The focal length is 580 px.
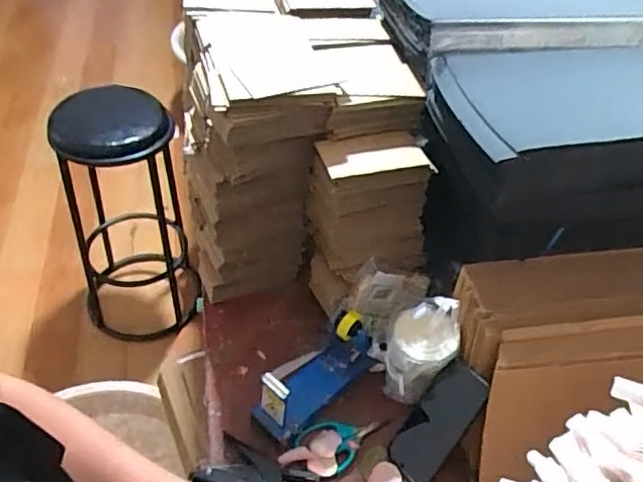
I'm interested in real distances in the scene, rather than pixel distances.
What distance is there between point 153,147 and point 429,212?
800mm

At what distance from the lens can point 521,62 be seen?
2.581ft

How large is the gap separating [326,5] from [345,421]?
0.620 m

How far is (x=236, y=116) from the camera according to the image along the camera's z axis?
2.371 ft

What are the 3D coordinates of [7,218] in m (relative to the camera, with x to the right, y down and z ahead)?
(-1.169, -0.083, 2.186)

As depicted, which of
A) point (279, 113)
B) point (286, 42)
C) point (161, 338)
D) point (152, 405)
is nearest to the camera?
point (279, 113)

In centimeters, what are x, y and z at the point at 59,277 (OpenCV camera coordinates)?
(-93.1, 12.9, 208.0)

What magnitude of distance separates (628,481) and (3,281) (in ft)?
7.142

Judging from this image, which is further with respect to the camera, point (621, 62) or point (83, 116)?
point (83, 116)

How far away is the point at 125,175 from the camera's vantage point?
1936 millimetres

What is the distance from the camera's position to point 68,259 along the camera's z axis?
2.079m

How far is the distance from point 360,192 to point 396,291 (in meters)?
0.178

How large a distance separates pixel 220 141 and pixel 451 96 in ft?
0.985

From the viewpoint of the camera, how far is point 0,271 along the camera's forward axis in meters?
2.137

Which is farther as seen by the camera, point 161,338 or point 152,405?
point 161,338

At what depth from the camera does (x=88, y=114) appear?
1440 mm

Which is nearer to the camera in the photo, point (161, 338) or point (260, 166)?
point (260, 166)

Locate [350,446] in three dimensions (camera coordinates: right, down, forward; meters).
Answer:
(0.039, 0.279, 0.791)

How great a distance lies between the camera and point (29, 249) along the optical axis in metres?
2.130

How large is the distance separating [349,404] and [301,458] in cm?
11.1

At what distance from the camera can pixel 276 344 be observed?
89.3 cm

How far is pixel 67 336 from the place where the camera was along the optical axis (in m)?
2.007

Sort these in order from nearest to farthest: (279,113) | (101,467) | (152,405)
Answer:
(101,467) → (279,113) → (152,405)
